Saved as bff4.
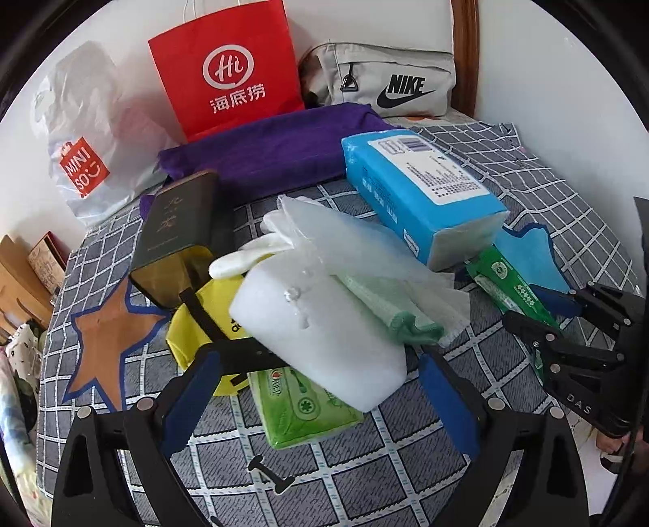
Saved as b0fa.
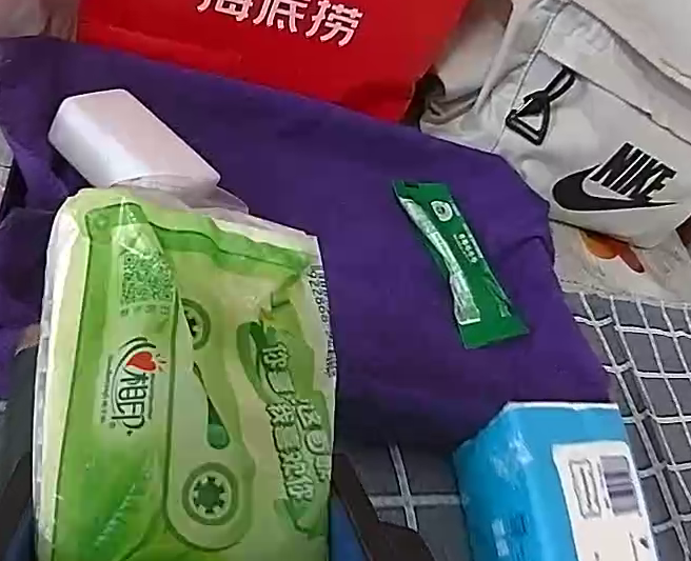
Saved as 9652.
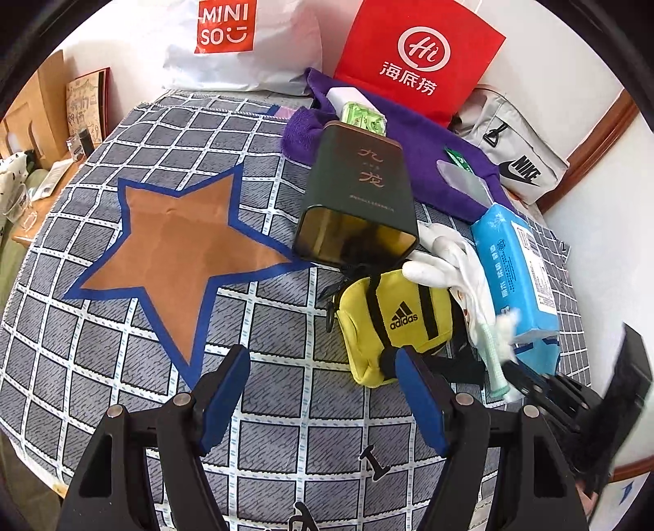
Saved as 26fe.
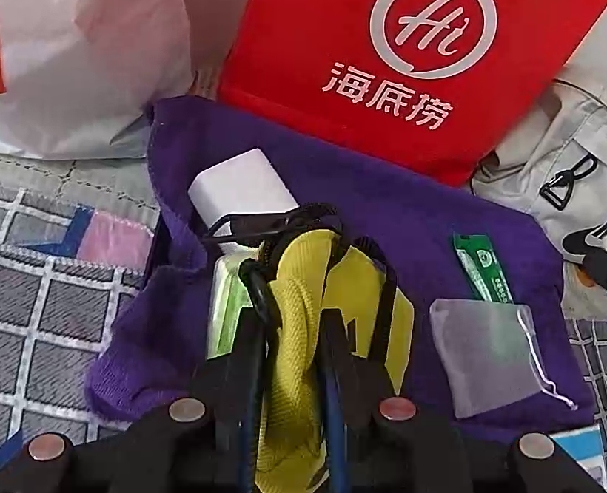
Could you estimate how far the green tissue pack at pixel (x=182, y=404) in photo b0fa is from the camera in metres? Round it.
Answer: That's 0.10 m.
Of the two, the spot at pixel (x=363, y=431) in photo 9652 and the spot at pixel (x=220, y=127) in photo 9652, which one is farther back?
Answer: Farther: the spot at pixel (x=220, y=127) in photo 9652
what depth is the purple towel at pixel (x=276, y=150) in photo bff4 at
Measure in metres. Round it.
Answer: That's 0.34 m.
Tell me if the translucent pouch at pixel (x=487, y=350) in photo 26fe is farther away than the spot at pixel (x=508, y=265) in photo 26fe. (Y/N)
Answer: N.
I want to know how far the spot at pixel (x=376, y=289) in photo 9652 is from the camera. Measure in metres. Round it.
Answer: That's 0.17 m.
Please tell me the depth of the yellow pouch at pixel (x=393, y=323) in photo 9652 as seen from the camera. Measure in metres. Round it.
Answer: Maybe 0.17 m.
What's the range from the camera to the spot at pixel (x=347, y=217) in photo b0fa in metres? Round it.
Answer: Maybe 0.40 m.
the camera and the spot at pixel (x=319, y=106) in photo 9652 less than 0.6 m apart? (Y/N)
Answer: Y.
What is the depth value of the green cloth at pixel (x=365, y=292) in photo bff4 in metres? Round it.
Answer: I'd estimate 0.13 m.
